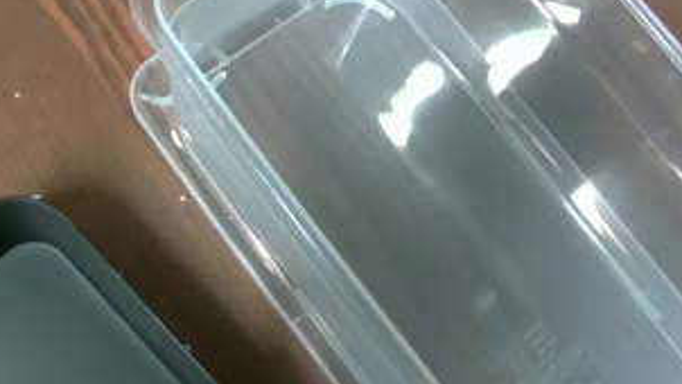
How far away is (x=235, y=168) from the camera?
0.762 ft

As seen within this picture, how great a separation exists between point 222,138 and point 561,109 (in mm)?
187

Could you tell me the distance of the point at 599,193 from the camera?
0.341m

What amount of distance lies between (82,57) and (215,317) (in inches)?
4.82

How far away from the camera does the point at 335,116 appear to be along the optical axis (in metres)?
0.319

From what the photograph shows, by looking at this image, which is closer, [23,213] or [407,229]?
[23,213]

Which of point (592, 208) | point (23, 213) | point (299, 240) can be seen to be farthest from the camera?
point (592, 208)

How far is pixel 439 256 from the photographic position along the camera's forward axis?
316 mm

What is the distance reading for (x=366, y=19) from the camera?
33.2cm

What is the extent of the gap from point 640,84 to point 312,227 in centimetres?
20.2

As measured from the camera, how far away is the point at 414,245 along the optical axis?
1.033 ft

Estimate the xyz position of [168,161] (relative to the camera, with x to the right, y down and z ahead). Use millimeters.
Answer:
(-72, -13, 297)

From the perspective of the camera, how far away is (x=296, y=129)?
31.4 centimetres

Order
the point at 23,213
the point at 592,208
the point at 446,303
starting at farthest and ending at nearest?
the point at 592,208, the point at 446,303, the point at 23,213

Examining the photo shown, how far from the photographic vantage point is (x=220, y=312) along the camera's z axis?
0.946ft

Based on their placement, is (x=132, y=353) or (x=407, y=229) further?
(x=407, y=229)

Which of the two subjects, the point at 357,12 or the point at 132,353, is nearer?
the point at 132,353

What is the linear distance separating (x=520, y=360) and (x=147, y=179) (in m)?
0.171

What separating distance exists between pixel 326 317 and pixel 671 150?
0.587 ft

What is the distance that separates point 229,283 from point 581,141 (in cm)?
17.1

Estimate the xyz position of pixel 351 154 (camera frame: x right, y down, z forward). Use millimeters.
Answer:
(3, -16, 318)

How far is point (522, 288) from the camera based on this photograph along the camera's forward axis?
32.2cm

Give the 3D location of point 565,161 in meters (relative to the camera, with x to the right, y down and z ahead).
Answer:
(0.099, -0.014, 0.340)
